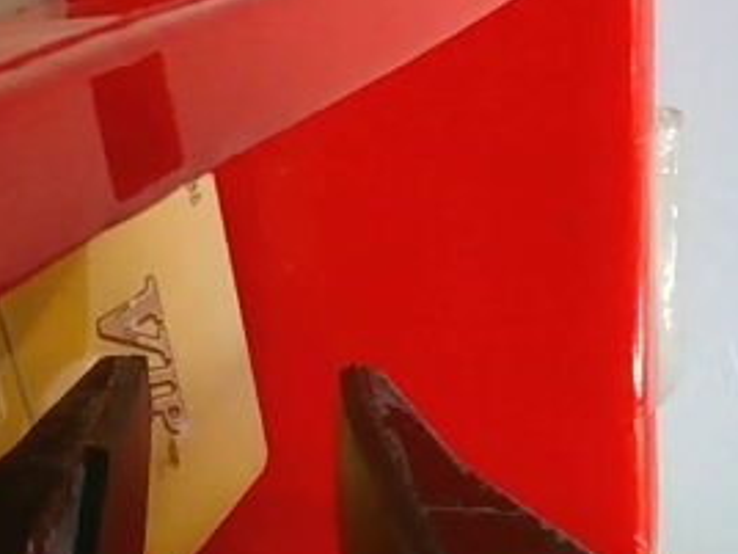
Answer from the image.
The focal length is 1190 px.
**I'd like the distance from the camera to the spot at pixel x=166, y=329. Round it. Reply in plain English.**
The z-distance from the camera to the spot at pixel x=166, y=329 is 7 inches.

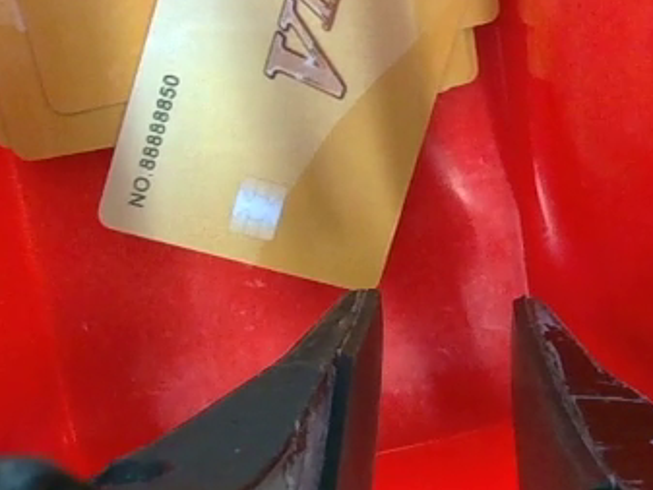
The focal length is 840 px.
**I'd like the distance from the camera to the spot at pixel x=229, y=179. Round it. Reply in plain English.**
The z-distance from the camera to the spot at pixel x=229, y=179 is 6 inches.

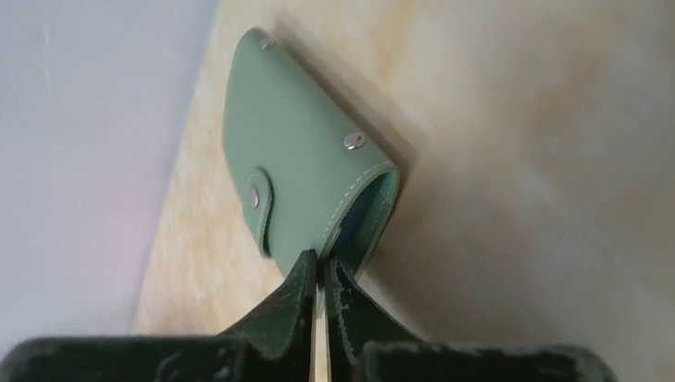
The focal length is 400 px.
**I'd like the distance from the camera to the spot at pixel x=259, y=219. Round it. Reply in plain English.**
The z-distance from the camera to the spot at pixel x=259, y=219 is 7 inches.

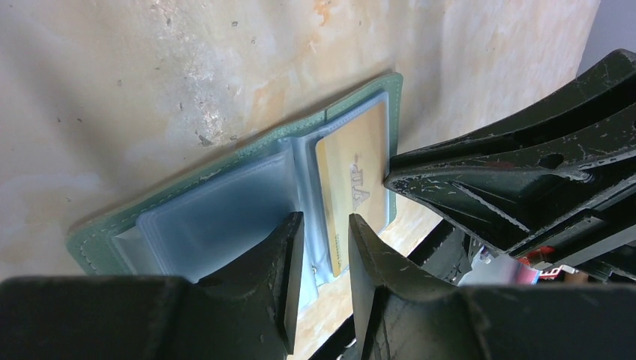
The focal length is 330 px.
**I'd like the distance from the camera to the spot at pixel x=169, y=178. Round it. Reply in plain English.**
The z-distance from the camera to the spot at pixel x=169, y=178 is 4 inches.

